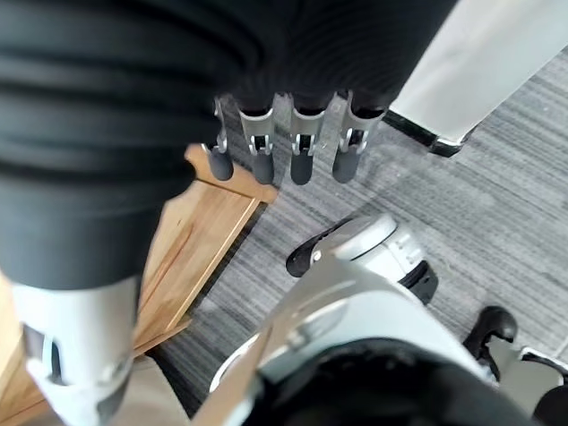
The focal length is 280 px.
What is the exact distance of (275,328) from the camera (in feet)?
0.441

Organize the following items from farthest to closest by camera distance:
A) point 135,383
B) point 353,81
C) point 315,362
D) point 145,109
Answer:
point 135,383 > point 315,362 > point 353,81 > point 145,109

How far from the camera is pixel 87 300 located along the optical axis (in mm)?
59

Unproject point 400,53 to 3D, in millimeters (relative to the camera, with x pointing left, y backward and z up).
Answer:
(-27, -71, 38)

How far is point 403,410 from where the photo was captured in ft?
0.294

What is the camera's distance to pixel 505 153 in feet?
2.033

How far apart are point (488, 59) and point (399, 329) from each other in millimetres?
361

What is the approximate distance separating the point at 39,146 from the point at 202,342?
0.703 m

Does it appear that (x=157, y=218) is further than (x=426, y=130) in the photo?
No

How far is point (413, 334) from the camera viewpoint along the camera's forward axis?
0.120 meters

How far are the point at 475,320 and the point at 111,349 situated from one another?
69.5cm

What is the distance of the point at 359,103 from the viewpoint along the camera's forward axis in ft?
0.368

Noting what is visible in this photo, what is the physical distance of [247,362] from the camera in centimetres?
12.1

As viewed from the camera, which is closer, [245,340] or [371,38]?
[371,38]

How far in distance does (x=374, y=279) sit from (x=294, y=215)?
49.4 centimetres

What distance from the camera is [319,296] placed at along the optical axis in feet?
0.475

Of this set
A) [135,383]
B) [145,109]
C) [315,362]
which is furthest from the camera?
[135,383]

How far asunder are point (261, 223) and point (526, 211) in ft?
1.803

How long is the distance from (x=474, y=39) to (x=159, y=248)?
427 mm

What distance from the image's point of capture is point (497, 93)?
379 mm

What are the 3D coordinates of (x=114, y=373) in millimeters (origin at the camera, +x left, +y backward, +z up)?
(47, -74, -44)

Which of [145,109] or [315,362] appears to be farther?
[315,362]

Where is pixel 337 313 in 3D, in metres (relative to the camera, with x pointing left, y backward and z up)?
(-0.024, -0.129, -0.046)
